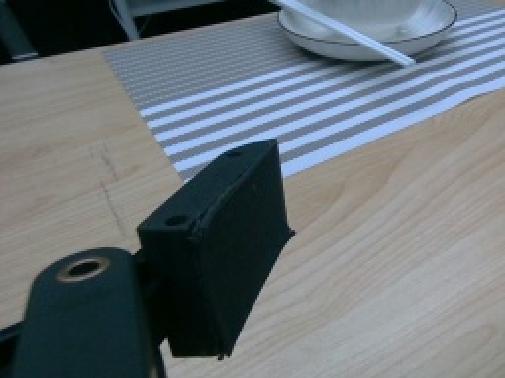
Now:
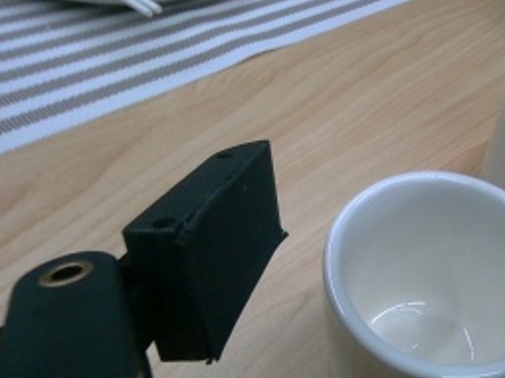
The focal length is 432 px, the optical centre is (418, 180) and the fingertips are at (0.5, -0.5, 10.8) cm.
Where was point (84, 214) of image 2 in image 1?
[385, 205]
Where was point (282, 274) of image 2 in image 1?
out of view
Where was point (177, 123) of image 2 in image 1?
[428, 146]
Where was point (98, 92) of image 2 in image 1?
[367, 123]
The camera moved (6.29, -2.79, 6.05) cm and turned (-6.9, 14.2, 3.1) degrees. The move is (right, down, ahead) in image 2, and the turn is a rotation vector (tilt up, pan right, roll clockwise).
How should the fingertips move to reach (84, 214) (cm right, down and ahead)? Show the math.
In image 1: (385, 205)
Lens distortion: small
Corrected for the turn = (385, 205) rotated by (6.9, -14.2, -3.1) degrees = (273, 157)
Parallax in x = 273 − 84 = 189 px
Pixels from centre = 273 − 418 = -145 px
Depth = (focal length × move right − pixels from centre × move ahead) / parallax = (432 × 6.29 − (-145) × 6.05) / 189 = (2717.28 − (-877.25)) / 189 = 3594.53 / 189 = 19.0 cm
Right of the camera ≈ -14.9 cm
Down from the camera ≈ 1.5 cm
Offset = (right, down, depth) − fingertips = (-14.9, 1.5, 19.0) − (0.5, -0.5, 10.8) = (-15.4, 2.0, 8.2) cm
Between the fingers? no
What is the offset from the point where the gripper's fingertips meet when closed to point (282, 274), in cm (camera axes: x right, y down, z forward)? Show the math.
In image 1: out of view, so can't triangulate
Depth ≈ 18.2 cm
Right of the camera = (x − centre x) × depth / focal length = (282 − 418) × 18.2 / 432 = -5.7 cm
Down from the camera = (y − centre y) × depth / focal length = (274 − 180) × 18.2 / 432 = 4.0 cm
Offset = (right, down, depth) − fingertips = (-5.7, 4.0, 18.2) − (0.5, -0.5, 10.8) = (-6.2, 4.5, 7.4) cm
Between the fingers? no
